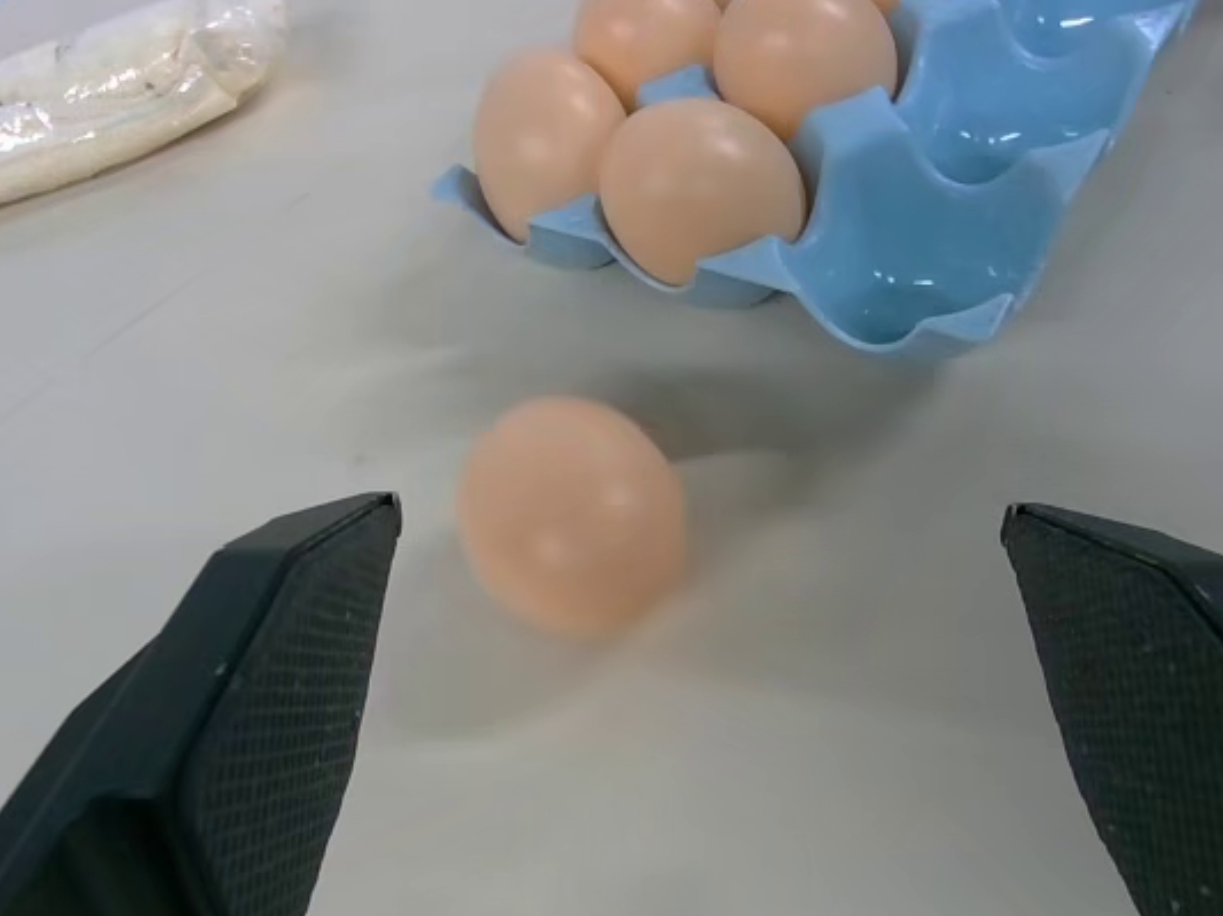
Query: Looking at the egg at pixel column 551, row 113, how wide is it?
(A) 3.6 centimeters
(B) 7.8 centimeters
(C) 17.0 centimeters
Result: A
